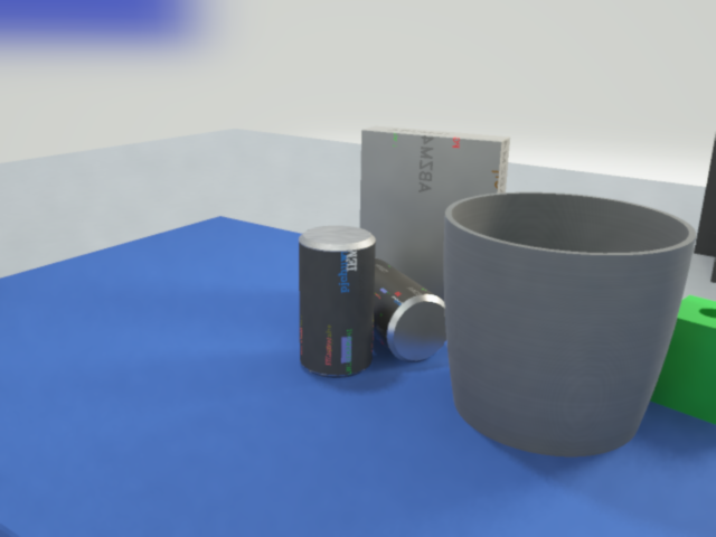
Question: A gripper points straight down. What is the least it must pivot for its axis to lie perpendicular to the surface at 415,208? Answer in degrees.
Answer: ~90 degrees

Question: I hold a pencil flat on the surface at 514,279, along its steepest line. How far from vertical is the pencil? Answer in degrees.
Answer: ~2 degrees

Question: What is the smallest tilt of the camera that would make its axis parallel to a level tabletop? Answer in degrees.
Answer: ~19 degrees

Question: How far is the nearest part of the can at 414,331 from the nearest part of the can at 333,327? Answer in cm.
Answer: ~0.4 centimetres

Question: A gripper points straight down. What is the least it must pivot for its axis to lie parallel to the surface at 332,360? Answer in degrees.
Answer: ~0 degrees

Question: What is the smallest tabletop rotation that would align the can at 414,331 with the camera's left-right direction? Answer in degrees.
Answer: ~66 degrees

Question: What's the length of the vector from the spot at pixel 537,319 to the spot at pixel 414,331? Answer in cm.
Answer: ~17.9 centimetres

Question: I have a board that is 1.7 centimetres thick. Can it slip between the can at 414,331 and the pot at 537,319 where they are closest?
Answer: yes

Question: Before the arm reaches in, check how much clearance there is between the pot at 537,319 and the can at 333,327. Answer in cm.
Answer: ~6.4 centimetres

